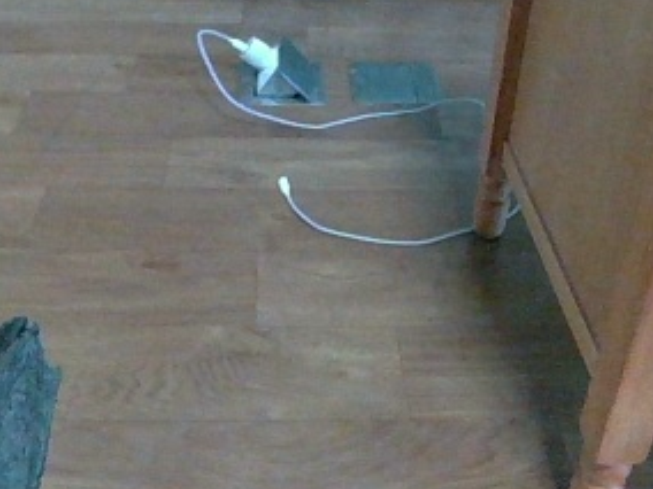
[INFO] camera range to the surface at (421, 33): 1.37 m
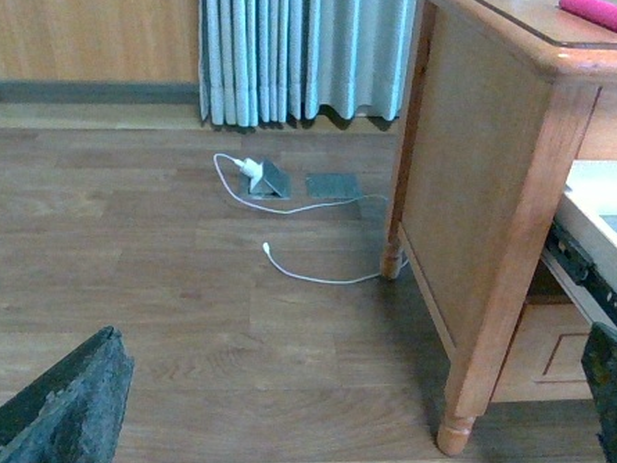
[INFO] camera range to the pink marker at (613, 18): 0.43 m
